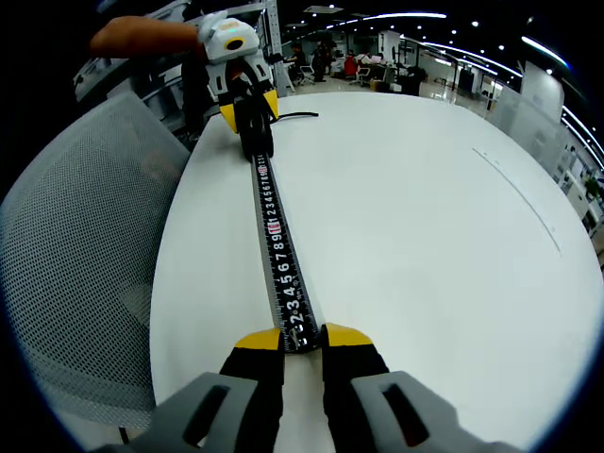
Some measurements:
**Question:** What's the depth to pixel (154, 174)?
1. 415 mm 2. 235 mm 3. 734 mm 4. 133 mm
**Answer:** 2. 235 mm

**Question:** Estimate the distance between the camera and the case at pixel (257, 142).
1. 74 mm 2. 110 mm 3. 242 mm 4. 163 mm
**Answer:** 3. 242 mm

**Question:** The case at pixel (257, 142) and pixel (135, 235): distance?
1. 115 mm 2. 605 mm 3. 200 mm 4. 348 mm
**Answer:** 3. 200 mm

**Question:** Which is more close to camera, pixel (436, 316) or pixel (243, 214)?
1. pixel (436, 316) 2. pixel (243, 214)
**Answer:** 1. pixel (436, 316)

**Question:** Where along the depth axis is pixel (470, 212), counting from the camera?
1. 338 mm 2. 624 mm 3. 183 mm 4. 99 mm
**Answer:** 3. 183 mm

**Question:** Depth estimate for pixel (135, 235), please.
1. 115 mm 2. 49 mm 3. 176 mm 4. 75 mm
**Answer:** 3. 176 mm

